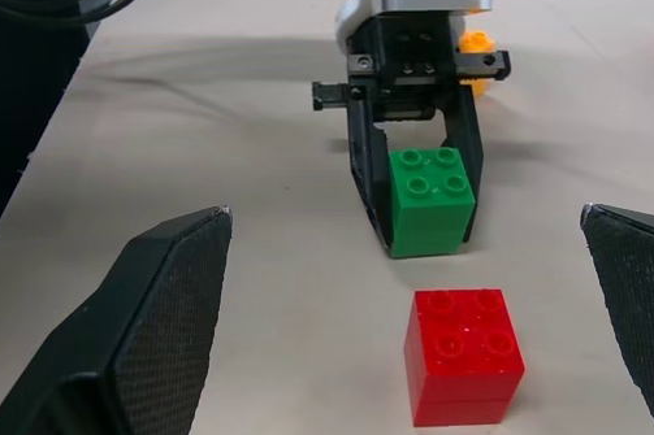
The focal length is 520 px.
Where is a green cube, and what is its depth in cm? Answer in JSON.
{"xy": [433, 200], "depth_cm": 21.0}
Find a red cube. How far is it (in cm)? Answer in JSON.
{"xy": [464, 365], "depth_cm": 15.6}
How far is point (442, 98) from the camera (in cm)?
25.1
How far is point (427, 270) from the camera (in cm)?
22.4
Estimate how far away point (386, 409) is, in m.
0.178
